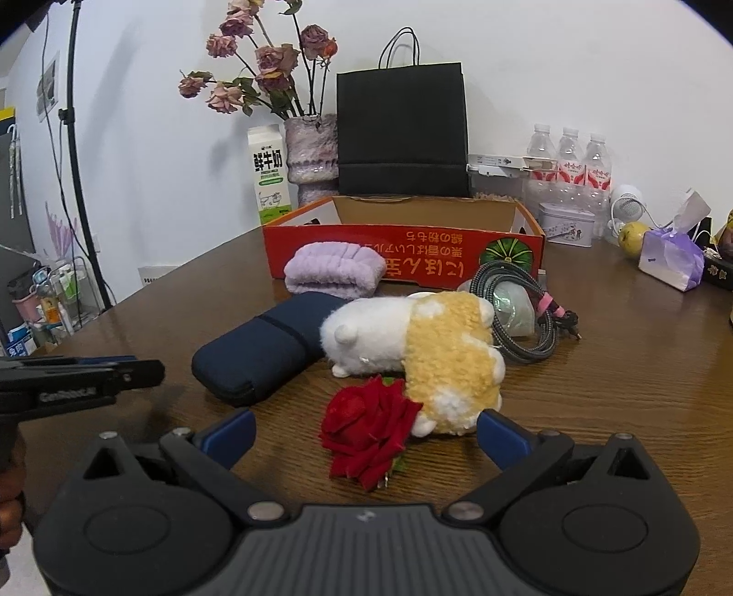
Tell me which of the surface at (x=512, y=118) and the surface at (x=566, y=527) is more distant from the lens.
The surface at (x=512, y=118) is the more distant one.
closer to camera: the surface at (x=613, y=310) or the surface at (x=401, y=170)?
the surface at (x=613, y=310)
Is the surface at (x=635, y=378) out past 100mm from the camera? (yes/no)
yes
